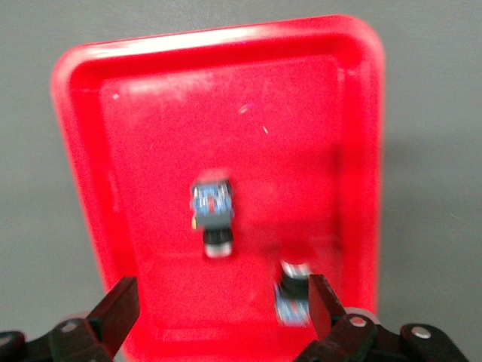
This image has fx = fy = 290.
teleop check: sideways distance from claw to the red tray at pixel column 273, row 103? Right 3.8 cm
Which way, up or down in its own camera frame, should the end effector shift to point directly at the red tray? Up
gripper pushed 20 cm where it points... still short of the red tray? No
